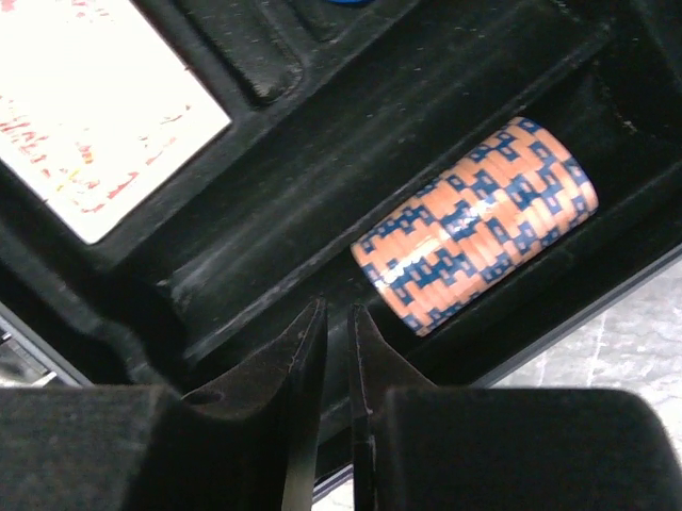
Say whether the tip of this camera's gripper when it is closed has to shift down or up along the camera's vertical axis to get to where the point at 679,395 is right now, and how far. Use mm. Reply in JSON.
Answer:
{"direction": "down", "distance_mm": 46}

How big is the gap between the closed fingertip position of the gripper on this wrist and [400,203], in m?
0.041

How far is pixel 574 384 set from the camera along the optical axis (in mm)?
204

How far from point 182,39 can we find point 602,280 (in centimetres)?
15.0

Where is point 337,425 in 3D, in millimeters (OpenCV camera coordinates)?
(-1, 64, 176)

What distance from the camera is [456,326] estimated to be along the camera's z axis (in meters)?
0.157

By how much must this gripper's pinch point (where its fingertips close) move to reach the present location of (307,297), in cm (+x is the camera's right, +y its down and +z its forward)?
(-1.1, -0.2, 2.3)

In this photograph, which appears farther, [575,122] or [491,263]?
[575,122]

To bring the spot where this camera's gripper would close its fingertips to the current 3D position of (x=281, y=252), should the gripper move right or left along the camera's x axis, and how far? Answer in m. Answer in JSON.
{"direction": "left", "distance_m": 0.020}

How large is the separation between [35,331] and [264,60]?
0.110m

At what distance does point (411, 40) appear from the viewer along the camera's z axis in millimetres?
148

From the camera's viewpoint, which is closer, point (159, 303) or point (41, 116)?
point (41, 116)

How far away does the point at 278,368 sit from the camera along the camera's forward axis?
90 millimetres

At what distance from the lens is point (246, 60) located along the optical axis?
0.147 metres

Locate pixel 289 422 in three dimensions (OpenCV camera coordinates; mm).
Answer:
(-8, 26, 72)

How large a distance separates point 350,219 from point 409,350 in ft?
0.168

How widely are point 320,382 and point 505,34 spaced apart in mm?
127

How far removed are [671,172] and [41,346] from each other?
203mm

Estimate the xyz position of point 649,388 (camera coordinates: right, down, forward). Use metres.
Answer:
(0.140, 0.060, 0.205)

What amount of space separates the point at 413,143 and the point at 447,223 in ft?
0.127

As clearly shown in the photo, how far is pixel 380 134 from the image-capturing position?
0.162 meters

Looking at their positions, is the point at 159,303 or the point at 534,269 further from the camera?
the point at 159,303

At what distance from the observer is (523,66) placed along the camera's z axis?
14.9 cm

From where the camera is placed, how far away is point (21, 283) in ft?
0.476

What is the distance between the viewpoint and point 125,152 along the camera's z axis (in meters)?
0.149
